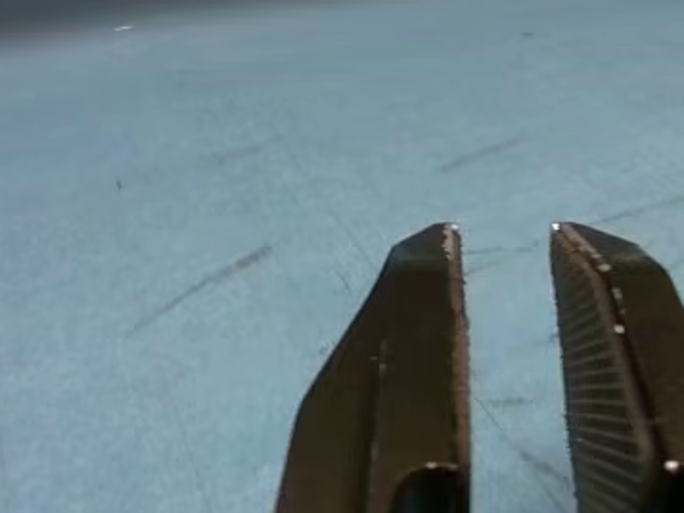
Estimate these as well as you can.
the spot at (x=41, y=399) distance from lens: 18.9 cm
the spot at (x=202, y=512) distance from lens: 16.2 cm
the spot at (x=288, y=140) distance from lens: 28.6 cm
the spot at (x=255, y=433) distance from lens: 17.7 cm
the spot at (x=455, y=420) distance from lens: 6.5 cm
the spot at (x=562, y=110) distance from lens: 29.4 cm
